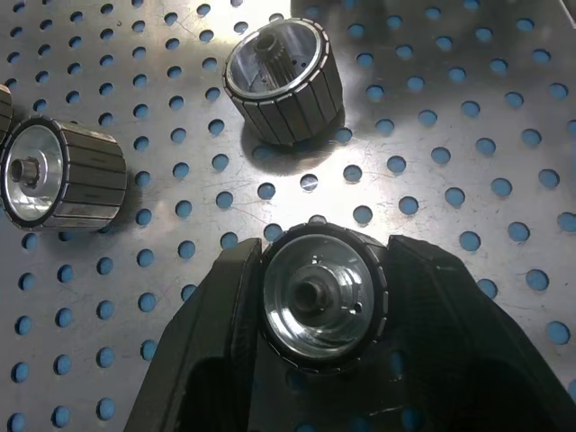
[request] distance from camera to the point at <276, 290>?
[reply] 9.7 cm.
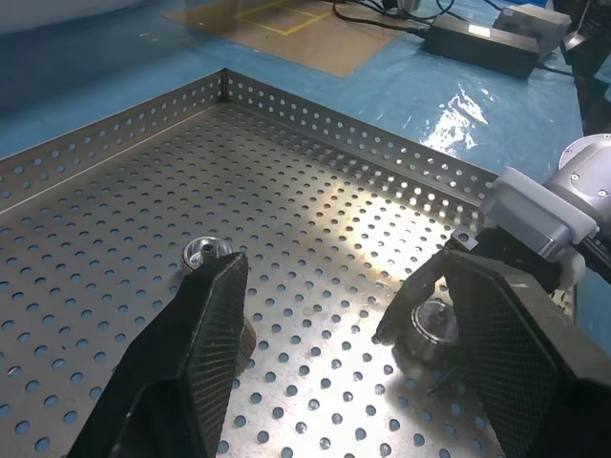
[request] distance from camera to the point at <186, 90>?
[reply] 40.1 cm.
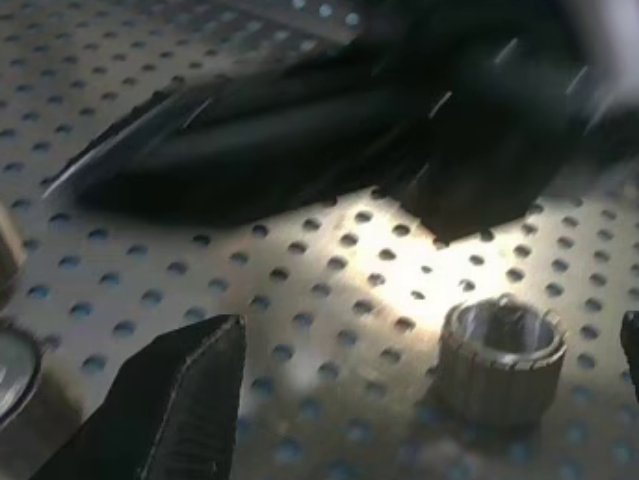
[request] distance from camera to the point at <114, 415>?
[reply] 7.4 cm.
